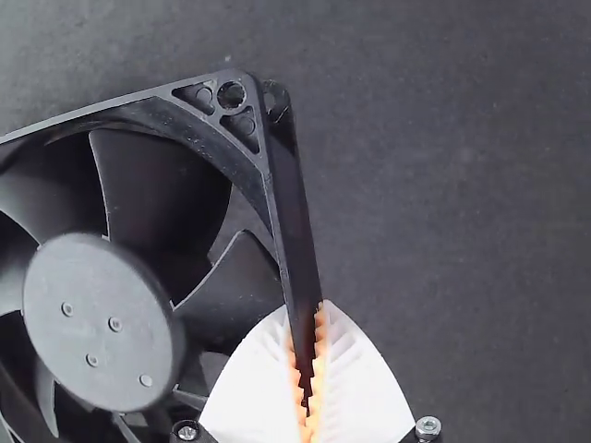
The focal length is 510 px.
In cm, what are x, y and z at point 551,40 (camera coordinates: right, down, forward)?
(14.7, -11.4, 24.5)

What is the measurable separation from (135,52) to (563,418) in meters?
0.364

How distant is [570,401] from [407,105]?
0.651 ft

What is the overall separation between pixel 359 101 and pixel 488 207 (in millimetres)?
92

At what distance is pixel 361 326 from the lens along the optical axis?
277mm

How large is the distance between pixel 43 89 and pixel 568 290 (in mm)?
389

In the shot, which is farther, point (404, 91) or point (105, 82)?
point (105, 82)

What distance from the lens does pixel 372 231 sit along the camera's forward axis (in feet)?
0.901

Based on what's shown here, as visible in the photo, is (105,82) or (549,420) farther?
(105,82)

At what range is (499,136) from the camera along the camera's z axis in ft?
0.837

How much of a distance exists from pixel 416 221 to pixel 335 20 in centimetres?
12.7

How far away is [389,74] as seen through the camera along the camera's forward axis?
271 millimetres

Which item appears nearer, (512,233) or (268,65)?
(512,233)

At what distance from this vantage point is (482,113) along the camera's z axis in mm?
257

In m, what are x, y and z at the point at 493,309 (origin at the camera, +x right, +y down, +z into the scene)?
(0.104, 0.042, 0.257)

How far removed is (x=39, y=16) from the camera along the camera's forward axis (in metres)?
0.340

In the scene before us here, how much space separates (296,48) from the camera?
0.284 metres

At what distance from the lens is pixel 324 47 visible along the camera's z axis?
0.280 metres

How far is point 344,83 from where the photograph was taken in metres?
0.277

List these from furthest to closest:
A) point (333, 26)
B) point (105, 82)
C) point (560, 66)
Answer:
point (105, 82), point (333, 26), point (560, 66)

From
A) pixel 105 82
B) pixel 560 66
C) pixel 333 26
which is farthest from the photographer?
pixel 105 82

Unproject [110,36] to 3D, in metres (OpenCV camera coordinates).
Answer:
(-0.139, -0.142, 0.318)

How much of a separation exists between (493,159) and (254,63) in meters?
0.150
